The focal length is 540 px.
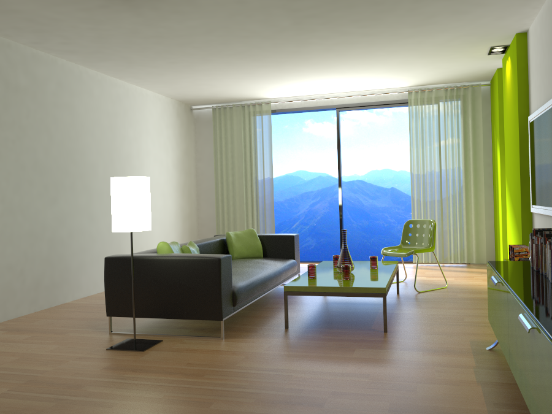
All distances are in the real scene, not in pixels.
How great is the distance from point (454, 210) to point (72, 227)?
523 cm

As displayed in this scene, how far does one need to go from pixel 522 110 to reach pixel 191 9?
3.39m

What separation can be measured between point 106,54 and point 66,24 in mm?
1027

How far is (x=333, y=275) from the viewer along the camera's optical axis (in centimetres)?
488

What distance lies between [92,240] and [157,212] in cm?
161

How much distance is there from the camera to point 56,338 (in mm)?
4284

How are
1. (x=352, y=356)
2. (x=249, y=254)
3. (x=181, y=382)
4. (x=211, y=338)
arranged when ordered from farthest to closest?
(x=249, y=254) > (x=211, y=338) > (x=352, y=356) > (x=181, y=382)

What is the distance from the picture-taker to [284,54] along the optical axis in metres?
5.99

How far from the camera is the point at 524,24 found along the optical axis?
17.1 feet

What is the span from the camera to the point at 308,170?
14.7 meters

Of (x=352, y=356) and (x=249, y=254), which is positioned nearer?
(x=352, y=356)

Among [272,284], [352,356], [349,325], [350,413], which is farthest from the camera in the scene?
[272,284]

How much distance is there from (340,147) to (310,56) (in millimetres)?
2610

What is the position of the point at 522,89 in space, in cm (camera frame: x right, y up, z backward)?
(247, 117, -547)

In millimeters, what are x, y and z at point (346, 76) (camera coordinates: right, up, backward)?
(933, 1729, -7222)

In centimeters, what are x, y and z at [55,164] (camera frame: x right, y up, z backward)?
(-233, 45, -571)

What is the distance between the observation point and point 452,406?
2.71 m

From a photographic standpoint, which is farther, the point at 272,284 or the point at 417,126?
the point at 417,126

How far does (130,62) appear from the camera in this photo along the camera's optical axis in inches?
241

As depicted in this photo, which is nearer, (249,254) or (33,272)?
(33,272)

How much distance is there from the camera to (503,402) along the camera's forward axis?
108 inches

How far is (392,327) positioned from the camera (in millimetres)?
4356

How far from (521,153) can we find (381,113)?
912cm
